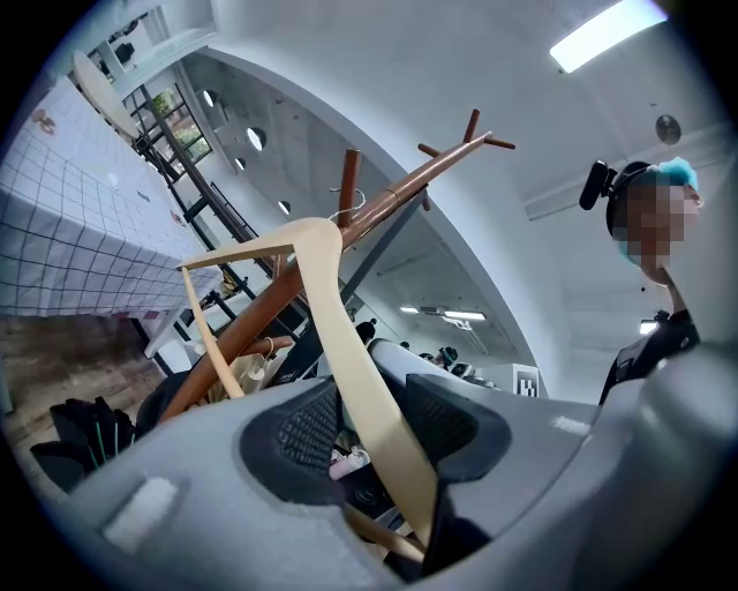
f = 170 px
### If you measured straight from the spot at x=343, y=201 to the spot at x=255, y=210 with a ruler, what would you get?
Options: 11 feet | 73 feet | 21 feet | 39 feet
21 feet

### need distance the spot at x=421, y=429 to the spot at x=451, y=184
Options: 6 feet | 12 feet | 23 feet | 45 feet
6 feet

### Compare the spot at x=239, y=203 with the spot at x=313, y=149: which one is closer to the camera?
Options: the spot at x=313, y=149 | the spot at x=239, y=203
the spot at x=313, y=149

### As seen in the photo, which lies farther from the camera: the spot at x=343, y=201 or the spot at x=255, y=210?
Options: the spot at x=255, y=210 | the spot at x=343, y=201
the spot at x=255, y=210

